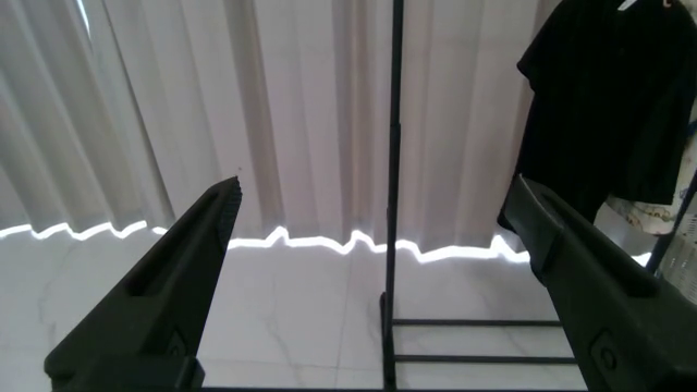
- the spot at pixel (x=60, y=296) depth value: 4.4 ft
- camera-to-spot at pixel (x=486, y=340) distance: 3.8 ft
- depth of the spot at pixel (x=75, y=74): 4.3 ft
- the spot at pixel (x=240, y=257) camera distance: 4.9 ft
- the spot at pixel (x=315, y=230) depth (from camera): 4.8 ft
- the spot at pixel (x=309, y=268) distance from the spot at pixel (x=75, y=74): 3.8 ft
- the spot at pixel (x=453, y=299) depth estimate: 4.3 ft
